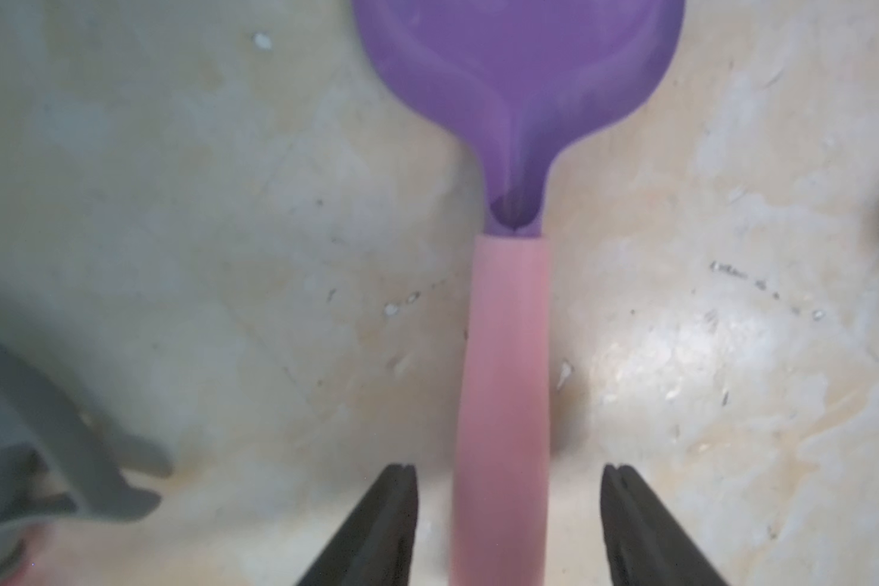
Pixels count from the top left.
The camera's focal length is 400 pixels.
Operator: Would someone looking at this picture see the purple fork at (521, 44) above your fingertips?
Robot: yes
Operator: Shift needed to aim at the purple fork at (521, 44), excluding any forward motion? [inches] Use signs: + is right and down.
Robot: (+0.2, -3.3)
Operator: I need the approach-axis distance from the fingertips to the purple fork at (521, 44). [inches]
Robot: 1.4
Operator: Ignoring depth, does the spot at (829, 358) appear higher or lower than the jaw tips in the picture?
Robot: higher
